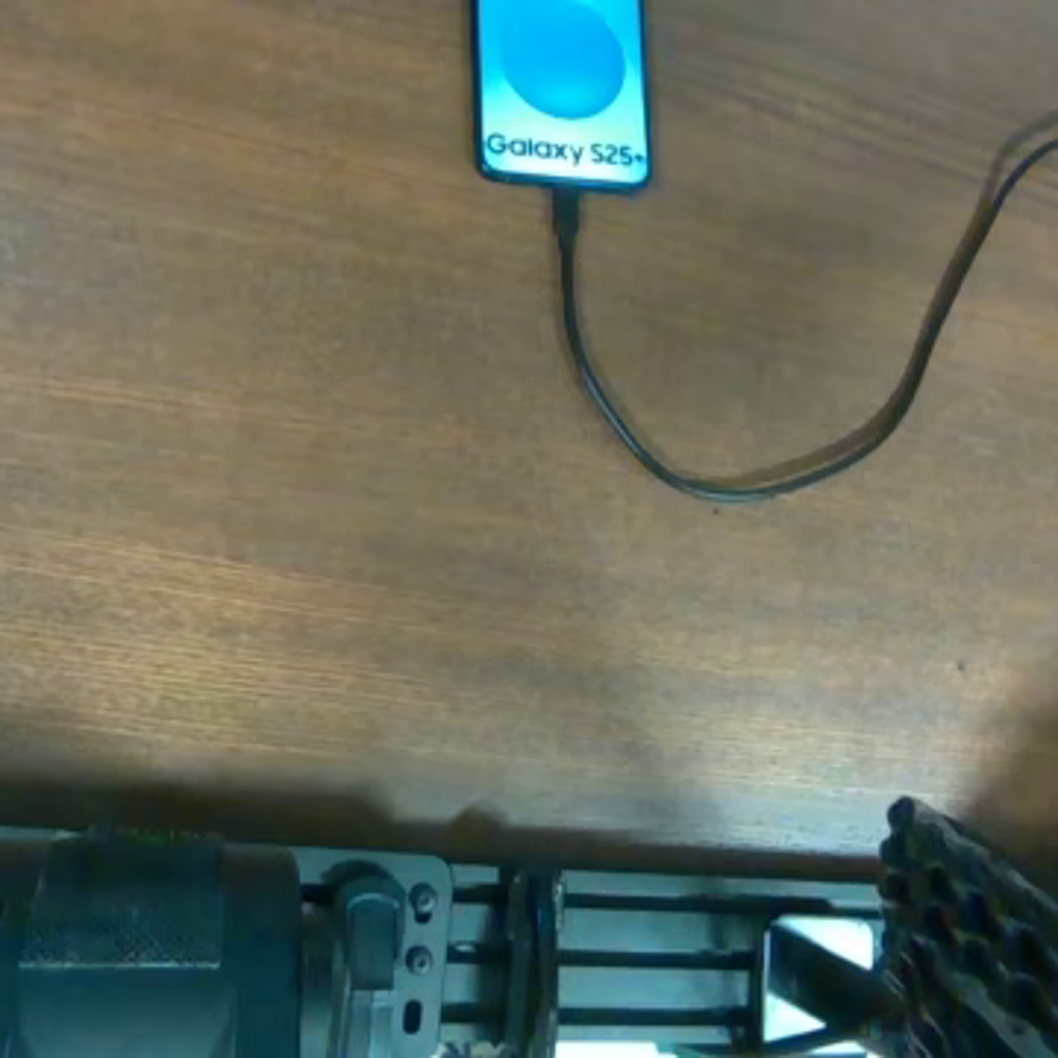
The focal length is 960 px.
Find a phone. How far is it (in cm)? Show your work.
Pixel: (562, 57)
Endpoints: (477, 95), (648, 95)
Span in pixels = 648 - 477 = 171 px
Physical span ≈ 7.5 cm
Depth = focal length · physical span / span in pixels = 960 · 7.5 / 171 = 42.1 cm
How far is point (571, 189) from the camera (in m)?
0.397
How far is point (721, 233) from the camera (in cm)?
41.6
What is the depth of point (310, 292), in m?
0.366
